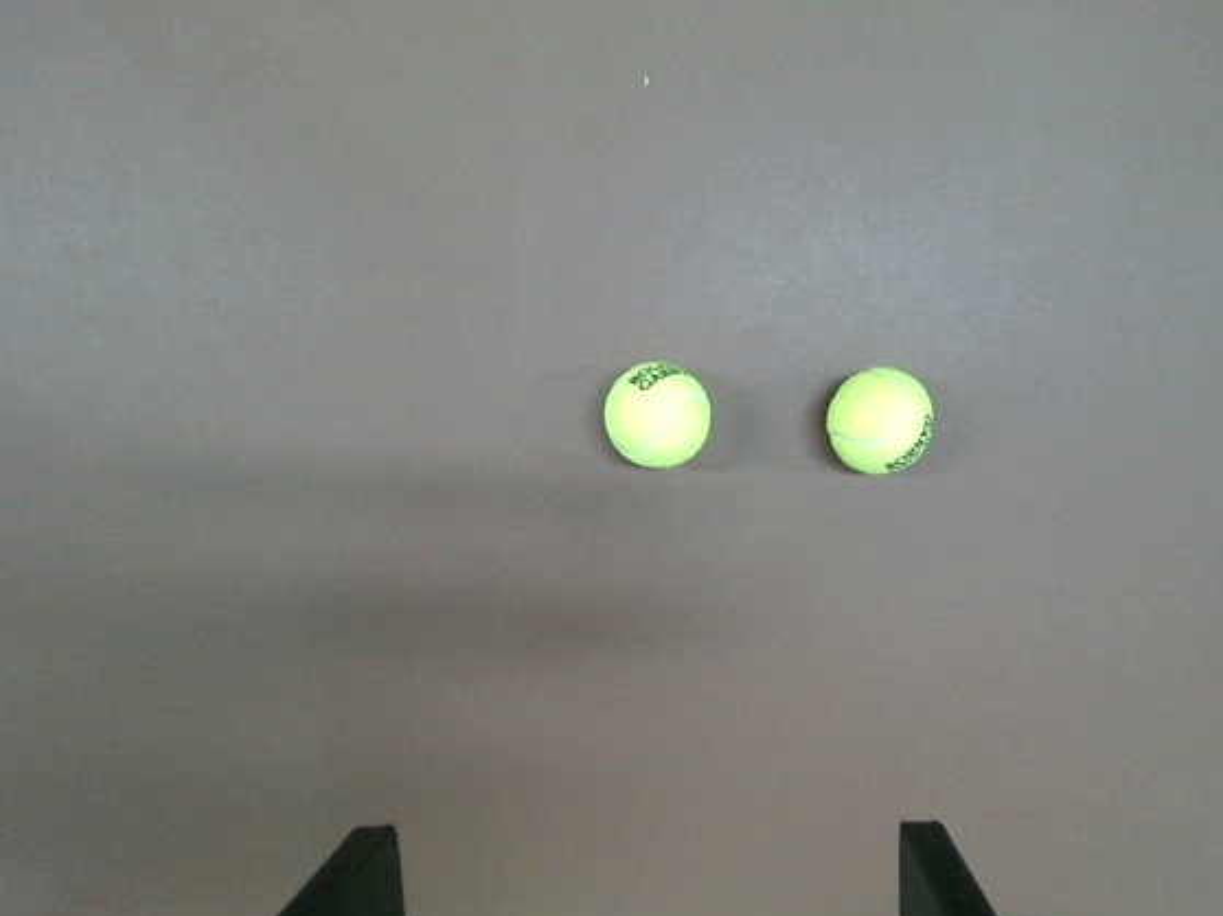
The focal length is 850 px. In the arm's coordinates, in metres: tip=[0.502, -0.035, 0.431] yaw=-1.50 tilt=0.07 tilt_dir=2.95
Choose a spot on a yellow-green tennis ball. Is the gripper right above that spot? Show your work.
Yellow-green tennis ball: at (654, 406)
Spot straight below the gripper: (696, 500)
Gap right in the image ≈ -0.023 m
Gap up in the image ≈ 0.068 m
Image right, in the arm's axes = (cos(yaw), sin(yaw)) = (cos(-1.50), sin(-1.50)) = (0.071, -0.997)
Image up, in the arm's axes = (-sin(yaw), cos(yaw)) = (0.997, 0.071)
Move = gap right × image right + gap up × image up = -0.023 × (0.071, -0.997) + 0.068 × (0.997, 0.071) = (0.066, 0.028) m
Target = tip + move = (0.502, -0.035) + (0.066, 0.028) = (0.568, -0.007) m
Length of the move = √(0.066² + 0.028²) = 0.072 m
Lined up (within 0.02 m)? 0.072 ≥ 0.02, so no
